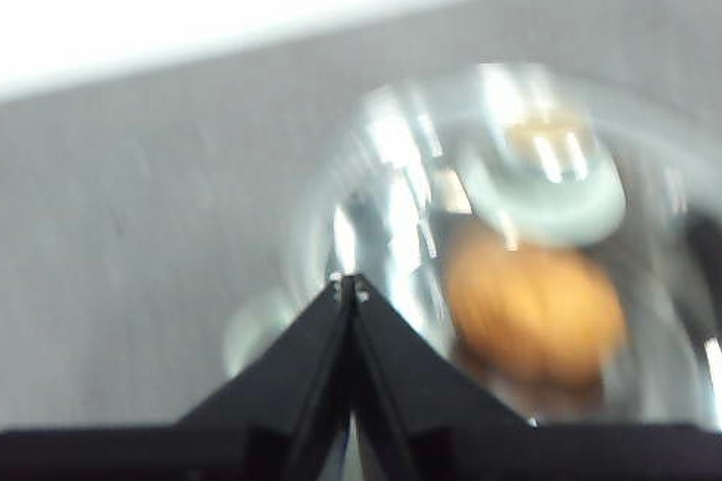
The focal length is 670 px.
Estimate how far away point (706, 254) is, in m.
0.34
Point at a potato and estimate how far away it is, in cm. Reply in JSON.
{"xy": [532, 310], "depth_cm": 35.9}
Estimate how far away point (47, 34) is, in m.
0.72
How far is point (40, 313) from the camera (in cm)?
47.9
